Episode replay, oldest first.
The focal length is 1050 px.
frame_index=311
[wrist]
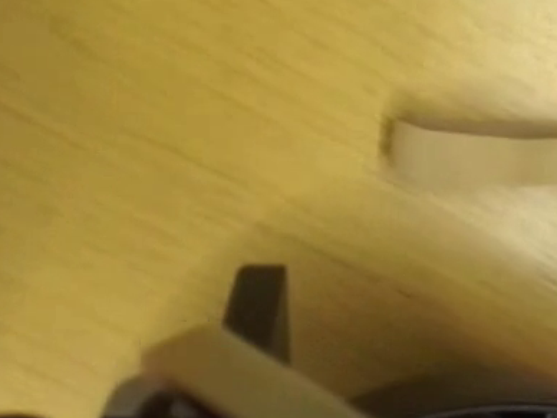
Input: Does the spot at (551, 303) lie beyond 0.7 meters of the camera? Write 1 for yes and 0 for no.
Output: 0
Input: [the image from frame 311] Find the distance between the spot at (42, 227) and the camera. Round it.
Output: About 0.29 meters.
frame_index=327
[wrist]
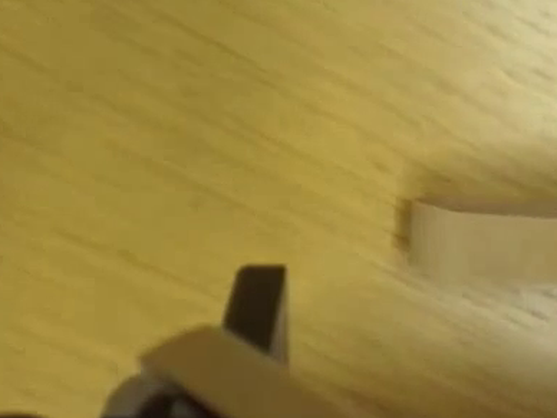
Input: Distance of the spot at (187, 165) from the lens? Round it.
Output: About 0.22 meters.
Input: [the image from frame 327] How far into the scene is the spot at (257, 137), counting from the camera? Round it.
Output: About 0.22 meters.
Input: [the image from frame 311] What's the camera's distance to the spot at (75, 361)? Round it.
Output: About 0.30 meters.
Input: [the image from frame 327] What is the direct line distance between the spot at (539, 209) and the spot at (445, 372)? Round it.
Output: About 0.04 meters.
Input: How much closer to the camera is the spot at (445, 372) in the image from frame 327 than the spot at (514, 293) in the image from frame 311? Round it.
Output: 0.07 meters.
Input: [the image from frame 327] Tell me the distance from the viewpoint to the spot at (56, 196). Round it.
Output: About 0.22 meters.
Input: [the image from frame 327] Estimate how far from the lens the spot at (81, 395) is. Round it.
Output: About 0.22 meters.
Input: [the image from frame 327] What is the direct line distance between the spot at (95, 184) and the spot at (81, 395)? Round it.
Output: About 0.04 meters.
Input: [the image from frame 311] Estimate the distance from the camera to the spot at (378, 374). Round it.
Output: About 0.31 meters.
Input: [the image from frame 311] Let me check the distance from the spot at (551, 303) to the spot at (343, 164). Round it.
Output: About 0.07 meters.
